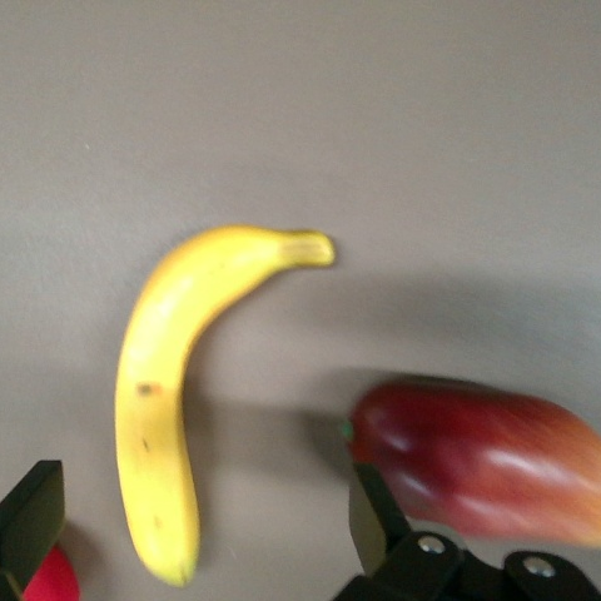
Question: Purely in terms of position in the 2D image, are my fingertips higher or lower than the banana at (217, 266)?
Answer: lower

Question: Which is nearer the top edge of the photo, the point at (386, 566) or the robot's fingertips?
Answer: the robot's fingertips

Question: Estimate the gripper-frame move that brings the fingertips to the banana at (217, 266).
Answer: right by 0.1 centimetres, up by 7.5 centimetres, forward by 7.3 centimetres

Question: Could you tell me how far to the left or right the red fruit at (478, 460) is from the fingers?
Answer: right by 10.7 centimetres

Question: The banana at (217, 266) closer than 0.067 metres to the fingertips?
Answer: no

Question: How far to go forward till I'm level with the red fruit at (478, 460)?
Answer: 2.8 centimetres

